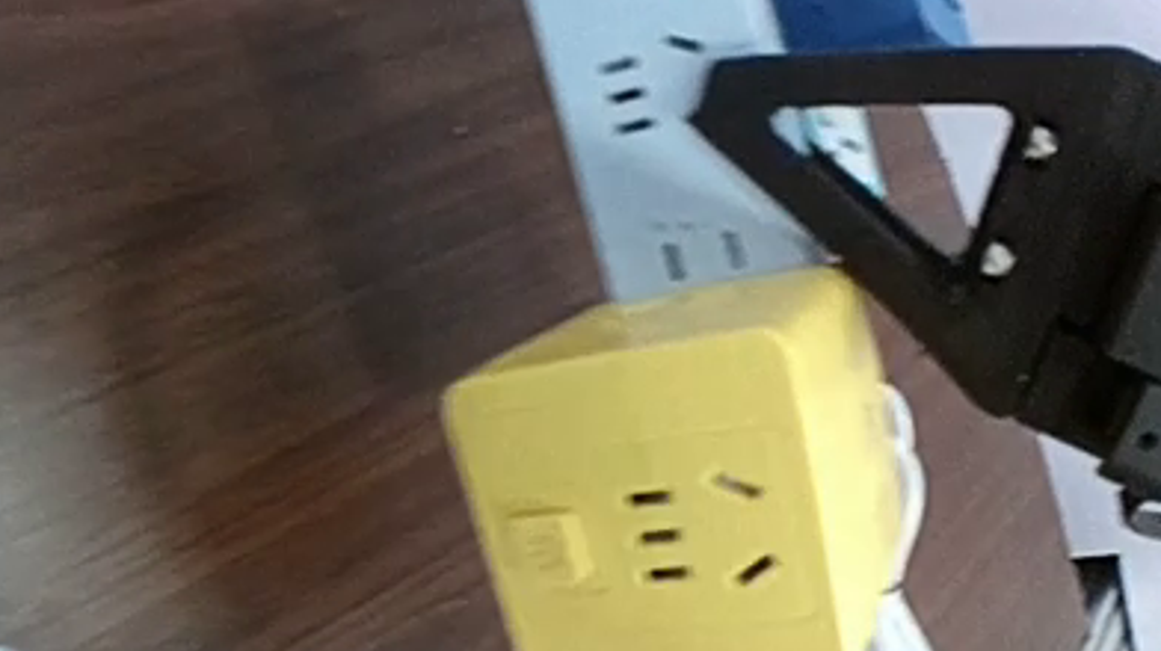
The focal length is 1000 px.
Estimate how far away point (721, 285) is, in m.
0.185
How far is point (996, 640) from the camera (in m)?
0.487
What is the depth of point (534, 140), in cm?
31.2
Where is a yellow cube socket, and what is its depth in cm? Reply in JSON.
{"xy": [676, 460], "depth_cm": 14.2}
